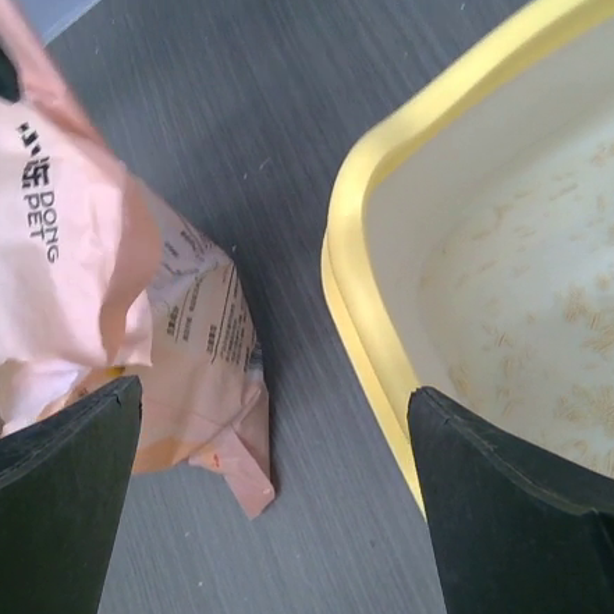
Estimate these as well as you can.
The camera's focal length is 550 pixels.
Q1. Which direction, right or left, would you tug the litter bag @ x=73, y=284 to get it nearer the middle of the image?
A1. Right

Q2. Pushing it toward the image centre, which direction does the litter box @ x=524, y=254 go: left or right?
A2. Left

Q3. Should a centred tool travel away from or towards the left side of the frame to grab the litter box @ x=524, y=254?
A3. Away from

